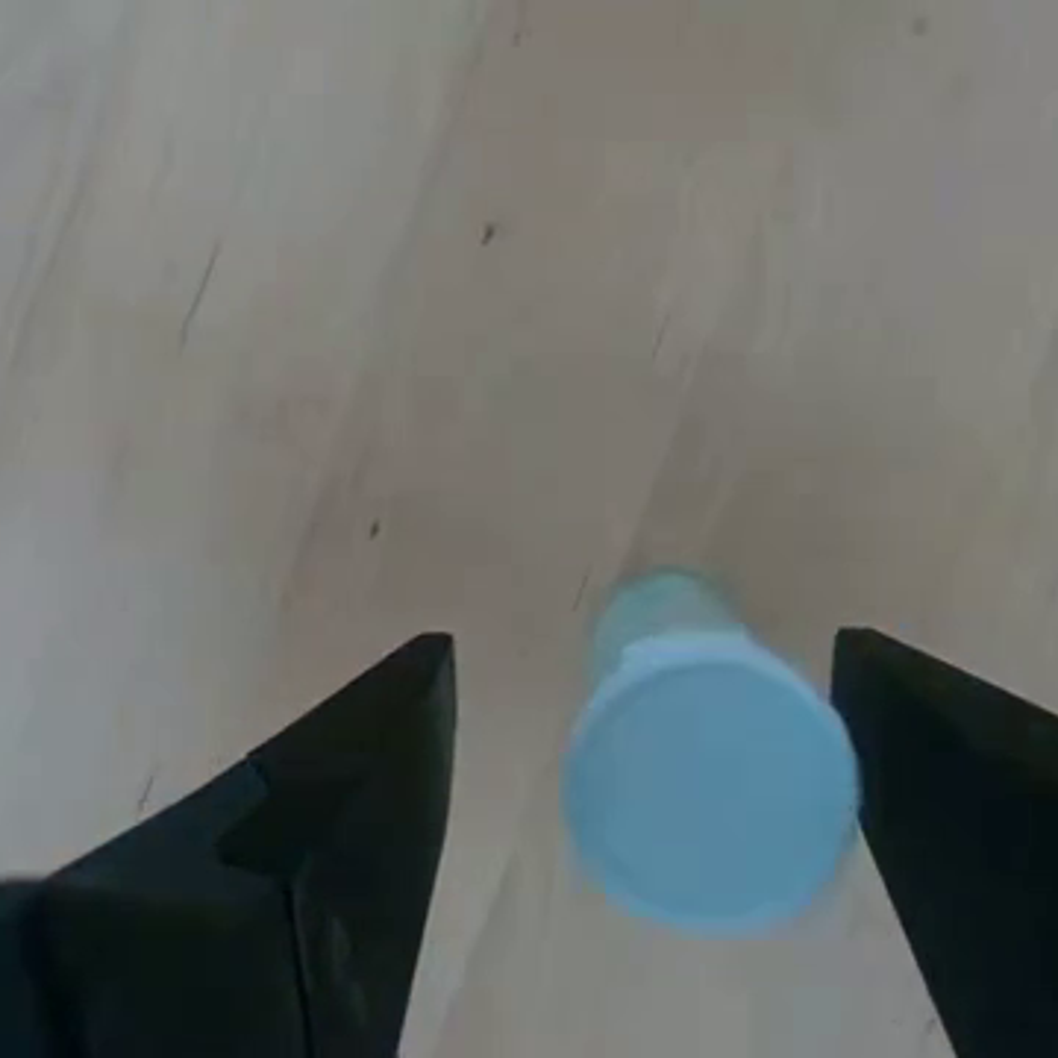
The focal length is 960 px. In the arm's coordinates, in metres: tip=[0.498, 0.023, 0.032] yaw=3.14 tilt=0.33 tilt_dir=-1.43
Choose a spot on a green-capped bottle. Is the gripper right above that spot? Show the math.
Green-capped bottle: at (706, 771)
Going straight down, the gripper lands at: (647, 683)
Offset right in the image ≈ 0.004 m
Offset up in the image ≈ -0.002 m
Image right, in the arm's axes = (cos(yaw), sin(yaw)) = (cos(3.14), sin(3.14)) = (-1.000, 0.002)
Image up, in the arm's axes = (-sin(yaw), cos(yaw)) = (-0.002, -1.000)
Move = offset right * image right + offset up * image up = 0.004 * (-1.000, 0.002) + (-0.002) * (-0.002, -1.000) = (-0.004, 0.002) m
New position = tip + move = (0.498, 0.023) + (-0.004, 0.002) = (0.494, 0.025) m
Distance to move = sqrt((-0.004)^2 + 0.002^2) = 0.004 m
Lined up (within 0.02 m)? 0.004 < 0.02, so yes
